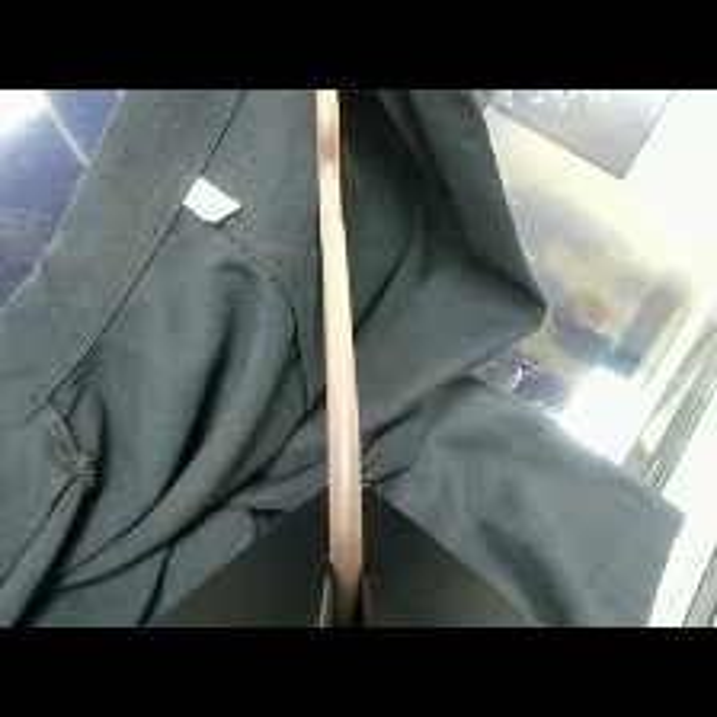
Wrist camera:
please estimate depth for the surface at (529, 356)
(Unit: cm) 50.5 cm.
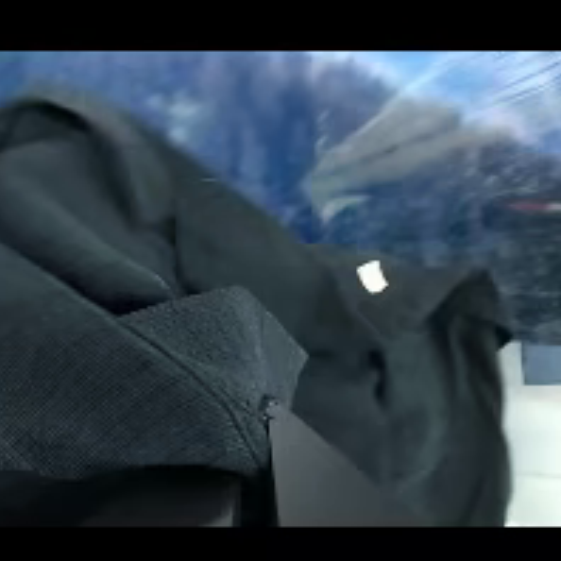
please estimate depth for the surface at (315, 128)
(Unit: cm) 49.6 cm.
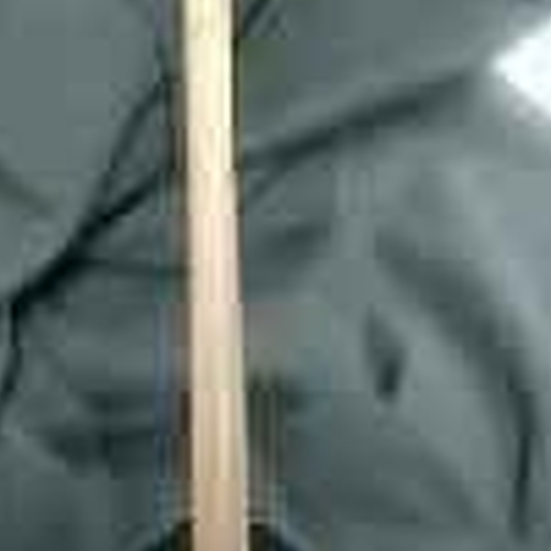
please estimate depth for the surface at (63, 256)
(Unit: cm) 38.3 cm.
